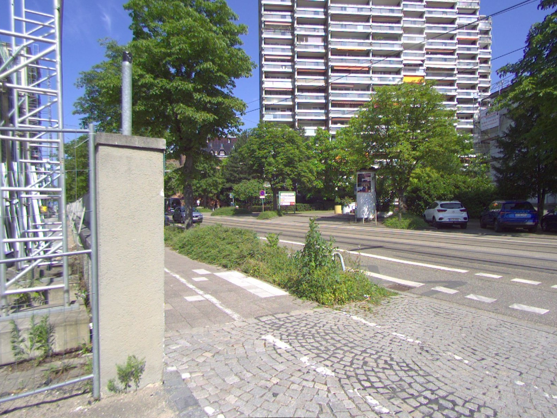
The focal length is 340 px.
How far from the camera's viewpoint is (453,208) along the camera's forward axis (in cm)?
1978

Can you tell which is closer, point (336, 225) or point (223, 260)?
point (223, 260)

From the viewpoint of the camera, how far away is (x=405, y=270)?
8052mm

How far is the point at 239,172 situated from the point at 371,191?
38.5 m

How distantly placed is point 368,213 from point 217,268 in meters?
21.0

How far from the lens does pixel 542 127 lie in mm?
17395

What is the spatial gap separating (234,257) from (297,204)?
1685 inches

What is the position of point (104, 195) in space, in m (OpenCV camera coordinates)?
(-1.30, -0.10, 2.59)

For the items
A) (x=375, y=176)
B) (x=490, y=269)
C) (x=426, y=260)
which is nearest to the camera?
(x=490, y=269)

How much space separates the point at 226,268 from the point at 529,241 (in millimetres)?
11379

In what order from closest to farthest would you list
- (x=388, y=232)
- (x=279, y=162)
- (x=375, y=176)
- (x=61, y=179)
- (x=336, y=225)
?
1. (x=61, y=179)
2. (x=388, y=232)
3. (x=336, y=225)
4. (x=375, y=176)
5. (x=279, y=162)

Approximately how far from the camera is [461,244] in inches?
462

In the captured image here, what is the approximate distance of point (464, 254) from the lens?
31.4ft

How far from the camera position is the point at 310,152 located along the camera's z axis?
49.7 metres

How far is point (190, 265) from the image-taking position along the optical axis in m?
8.29

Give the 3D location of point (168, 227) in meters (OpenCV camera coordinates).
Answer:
(-4.63, 0.77, 14.47)

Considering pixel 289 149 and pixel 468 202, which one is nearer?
pixel 468 202

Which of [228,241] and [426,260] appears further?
[228,241]

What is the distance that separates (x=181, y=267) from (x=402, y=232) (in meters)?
11.7

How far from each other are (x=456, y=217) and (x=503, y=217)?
2.75m

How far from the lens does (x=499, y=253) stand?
9.84 m

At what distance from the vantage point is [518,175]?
21.6 m

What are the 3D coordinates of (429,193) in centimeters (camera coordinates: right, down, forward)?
(1254, -120, 2832)
